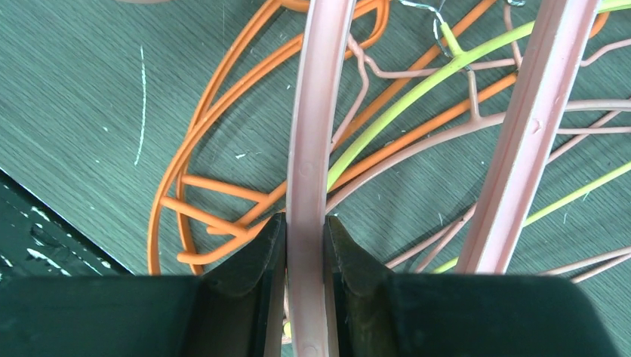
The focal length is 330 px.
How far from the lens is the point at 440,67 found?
0.23 meters

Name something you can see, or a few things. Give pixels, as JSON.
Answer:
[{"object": "pink hanger", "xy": [318, 111]}]

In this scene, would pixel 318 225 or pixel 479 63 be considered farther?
pixel 479 63

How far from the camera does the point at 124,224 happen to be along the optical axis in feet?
0.73

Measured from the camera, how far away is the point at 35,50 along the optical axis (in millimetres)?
212

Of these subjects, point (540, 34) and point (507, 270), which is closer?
point (540, 34)

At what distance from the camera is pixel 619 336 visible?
25.2cm

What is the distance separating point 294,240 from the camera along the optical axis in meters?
0.13

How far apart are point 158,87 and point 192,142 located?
0.05 m

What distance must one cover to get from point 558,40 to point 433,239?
15.6 centimetres

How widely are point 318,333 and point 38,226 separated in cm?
21.5

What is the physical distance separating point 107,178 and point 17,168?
0.06m

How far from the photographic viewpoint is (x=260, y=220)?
0.22 m

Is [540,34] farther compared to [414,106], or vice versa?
[414,106]

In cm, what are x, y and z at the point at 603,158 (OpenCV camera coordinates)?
(21.2, -1.4, 24.1)

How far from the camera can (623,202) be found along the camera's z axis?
244 mm

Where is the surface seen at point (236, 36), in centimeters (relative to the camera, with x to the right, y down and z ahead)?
(-5.3, -9.5, 21.9)

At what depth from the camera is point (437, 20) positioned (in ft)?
0.73
